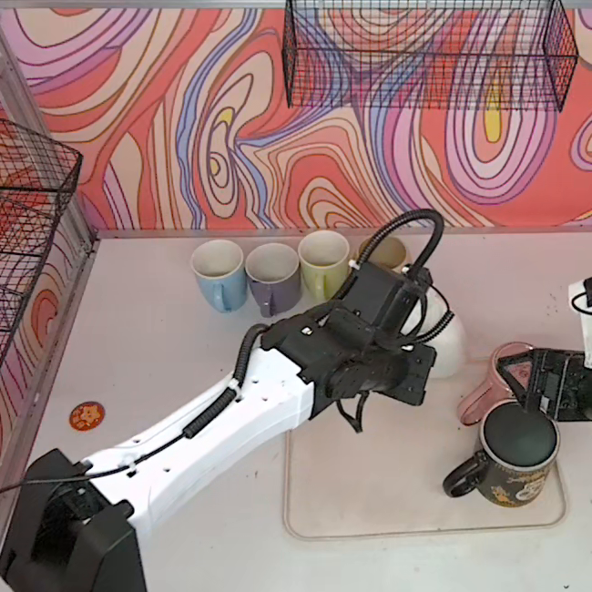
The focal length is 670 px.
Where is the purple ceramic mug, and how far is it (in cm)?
(274, 279), 106.0 cm
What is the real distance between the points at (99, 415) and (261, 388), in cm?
56.2
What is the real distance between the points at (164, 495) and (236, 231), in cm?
81.9
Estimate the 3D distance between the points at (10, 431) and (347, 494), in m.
0.54
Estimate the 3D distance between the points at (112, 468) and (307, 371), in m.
0.17
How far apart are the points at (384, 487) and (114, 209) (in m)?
0.72
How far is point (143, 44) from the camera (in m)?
0.99
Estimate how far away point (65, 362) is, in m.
1.06
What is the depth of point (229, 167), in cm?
115.8
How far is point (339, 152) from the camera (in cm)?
114.8
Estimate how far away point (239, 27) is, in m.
0.97
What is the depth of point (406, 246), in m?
1.11
